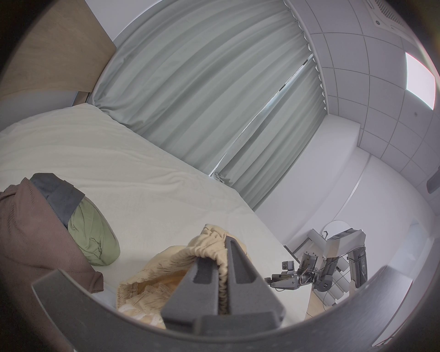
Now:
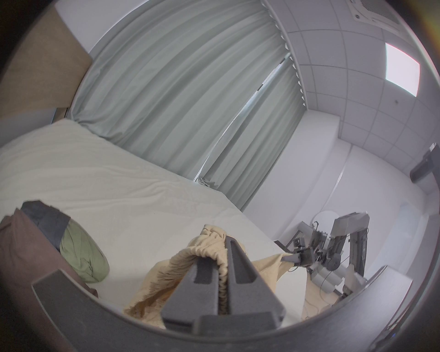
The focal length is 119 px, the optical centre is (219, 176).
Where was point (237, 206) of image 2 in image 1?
[250, 205]
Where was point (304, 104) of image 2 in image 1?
[325, 108]
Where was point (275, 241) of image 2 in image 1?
[284, 246]
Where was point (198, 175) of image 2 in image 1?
[214, 170]
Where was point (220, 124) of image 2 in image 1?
[240, 121]
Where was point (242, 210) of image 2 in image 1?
[254, 209]
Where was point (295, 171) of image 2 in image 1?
[311, 176]
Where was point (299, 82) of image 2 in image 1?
[321, 85]
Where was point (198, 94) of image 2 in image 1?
[220, 90]
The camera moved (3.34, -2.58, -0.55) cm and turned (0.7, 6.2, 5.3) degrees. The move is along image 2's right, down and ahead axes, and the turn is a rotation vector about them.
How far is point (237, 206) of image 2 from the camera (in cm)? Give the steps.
Match in image 1: (250, 205)
Lens distortion: small
With the camera's turn undone = (250, 205) rotated by (-0.7, -6.2, -5.3) degrees = (239, 204)
Shift in x = 239 − 237 = 2 px, too small to triangulate
Depth ≈ 216.8 cm
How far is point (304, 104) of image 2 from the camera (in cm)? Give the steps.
Match in image 1: (325, 108)
Lens distortion: too large to triangulate
Depth ≈ 203.2 cm
